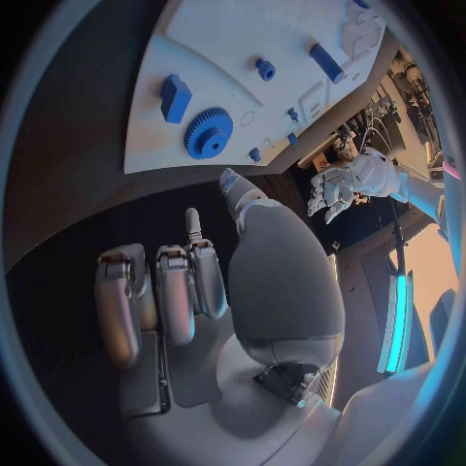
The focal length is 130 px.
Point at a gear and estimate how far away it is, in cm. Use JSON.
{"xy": [209, 132], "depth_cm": 12.3}
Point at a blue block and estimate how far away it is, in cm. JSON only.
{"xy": [176, 97], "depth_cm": 6.3}
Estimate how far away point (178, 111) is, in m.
0.073
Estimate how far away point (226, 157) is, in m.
0.230
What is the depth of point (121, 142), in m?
0.090
